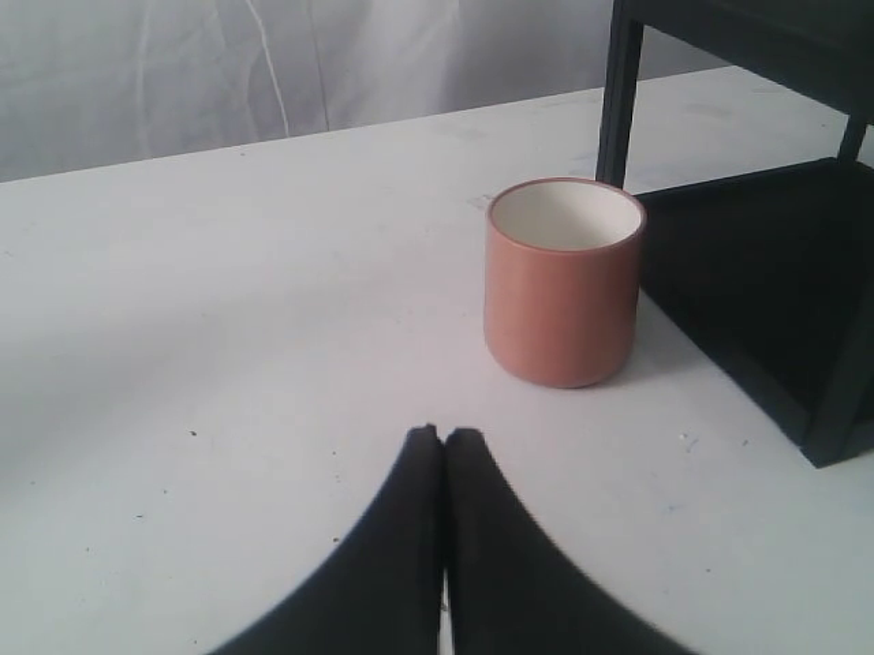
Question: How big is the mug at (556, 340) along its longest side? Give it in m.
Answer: 0.115

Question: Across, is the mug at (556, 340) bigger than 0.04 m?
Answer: Yes

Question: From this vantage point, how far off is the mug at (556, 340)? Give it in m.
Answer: 0.345

